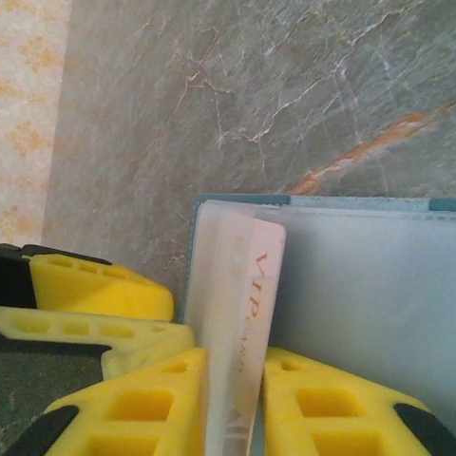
How much should the hand move in the plane normal to the approach direction to point right at the pink card near (x=248, y=286)? Reply in plain English. To line the gripper up with the pink card near (x=248, y=286), it should move 0.003 m right and 0.026 m up.
distance from camera to the pink card near (x=248, y=286)? Reply in plain English. The z-distance from the camera to the pink card near (x=248, y=286) is 0.080 m.
